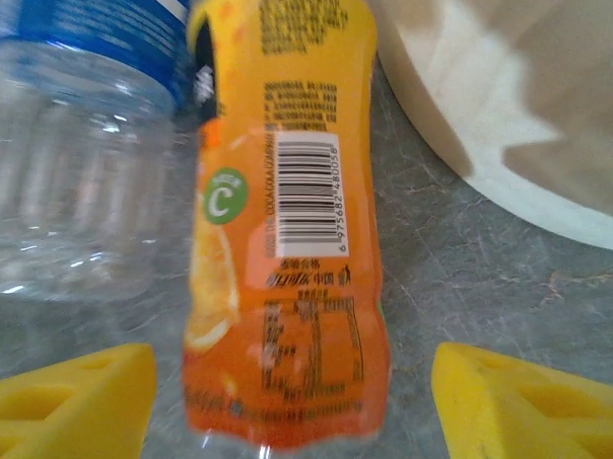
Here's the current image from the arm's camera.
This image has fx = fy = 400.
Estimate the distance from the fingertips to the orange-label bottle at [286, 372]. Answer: 3 mm away.
